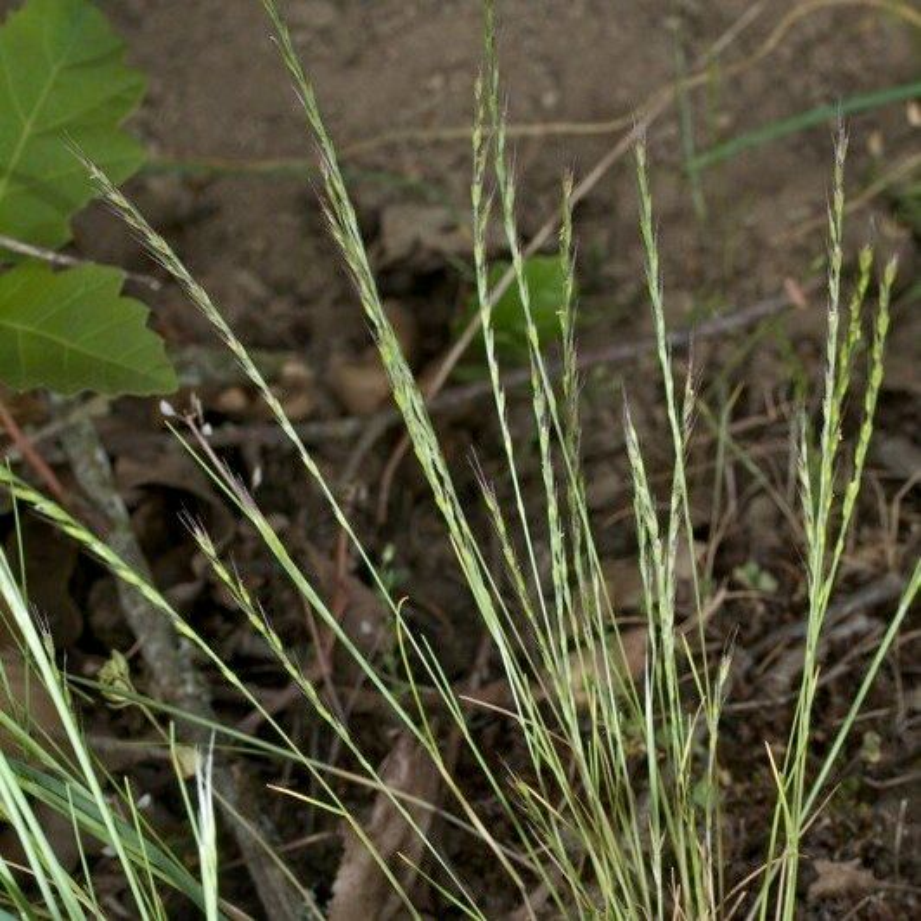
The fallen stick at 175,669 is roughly 12 millimetres across.
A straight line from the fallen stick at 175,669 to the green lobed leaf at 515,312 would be 161 millimetres long.
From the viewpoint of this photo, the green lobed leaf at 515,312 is 682 millimetres away.
